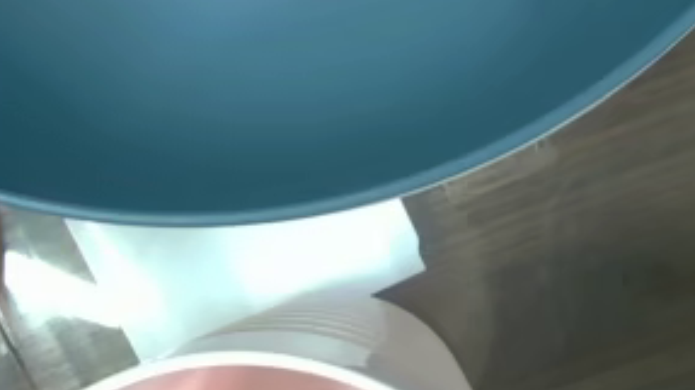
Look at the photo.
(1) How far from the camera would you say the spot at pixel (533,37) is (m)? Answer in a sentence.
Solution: The camera sees the spot at pixel (533,37) at a depth of 0.135 meters.
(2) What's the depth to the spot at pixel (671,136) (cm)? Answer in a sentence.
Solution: The spot at pixel (671,136) has a depth from the camera of 17.1 centimeters.
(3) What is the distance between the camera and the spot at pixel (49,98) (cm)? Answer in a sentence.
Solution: Measured from the camera, the spot at pixel (49,98) is 14.2 centimeters away.
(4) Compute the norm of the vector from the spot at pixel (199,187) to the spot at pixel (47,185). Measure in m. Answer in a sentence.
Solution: Measured in 3D, the distance from the spot at pixel (199,187) to the spot at pixel (47,185) is 0.022 meters.
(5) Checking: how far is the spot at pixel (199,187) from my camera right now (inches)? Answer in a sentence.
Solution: In this image, the depth of the spot at pixel (199,187) is roughly 5.0 inches.
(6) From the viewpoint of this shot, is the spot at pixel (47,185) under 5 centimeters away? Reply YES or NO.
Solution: NO
